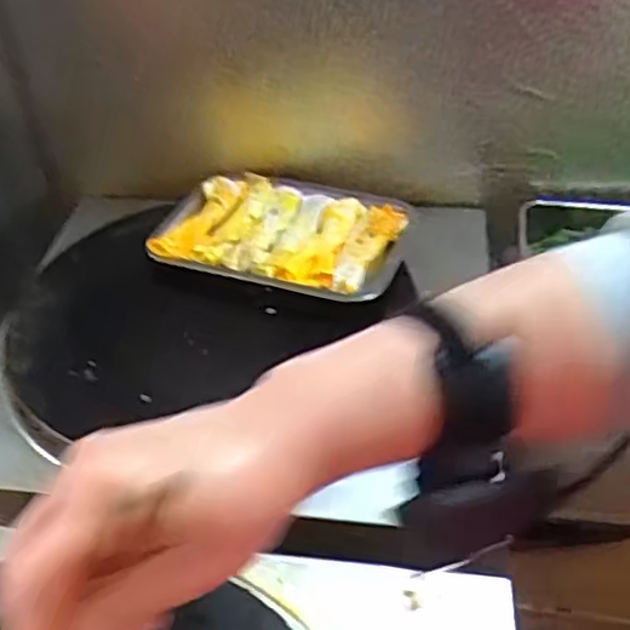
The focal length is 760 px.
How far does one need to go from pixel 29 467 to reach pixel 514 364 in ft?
1.49

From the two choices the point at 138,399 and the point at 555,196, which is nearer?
the point at 138,399

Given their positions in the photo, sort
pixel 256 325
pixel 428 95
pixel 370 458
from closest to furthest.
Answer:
pixel 370 458 < pixel 256 325 < pixel 428 95

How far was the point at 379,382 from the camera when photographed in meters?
0.29

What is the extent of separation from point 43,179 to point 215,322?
0.34 meters

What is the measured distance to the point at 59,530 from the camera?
9.45 inches

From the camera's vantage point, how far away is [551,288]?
0.32 metres

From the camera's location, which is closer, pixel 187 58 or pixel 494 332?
pixel 494 332

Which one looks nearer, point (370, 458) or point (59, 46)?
point (370, 458)

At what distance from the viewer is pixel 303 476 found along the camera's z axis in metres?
0.28

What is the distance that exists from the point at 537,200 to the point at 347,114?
0.755 feet

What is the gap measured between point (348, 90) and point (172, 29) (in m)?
0.19

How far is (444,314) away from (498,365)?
3.2cm

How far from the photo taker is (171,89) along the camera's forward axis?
33.86 inches

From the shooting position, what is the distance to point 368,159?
864mm

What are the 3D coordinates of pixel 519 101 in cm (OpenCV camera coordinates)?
(20.8, -21.9, 79.7)

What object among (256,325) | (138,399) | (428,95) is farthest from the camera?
(428,95)

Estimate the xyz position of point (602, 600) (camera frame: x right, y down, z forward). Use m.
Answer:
(0.303, 0.302, 0.815)

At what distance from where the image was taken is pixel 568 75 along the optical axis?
773mm

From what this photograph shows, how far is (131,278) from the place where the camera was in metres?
0.73

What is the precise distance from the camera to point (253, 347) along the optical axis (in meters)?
0.71

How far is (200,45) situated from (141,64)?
0.299 ft

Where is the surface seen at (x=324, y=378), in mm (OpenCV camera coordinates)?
(3, 25, 301)
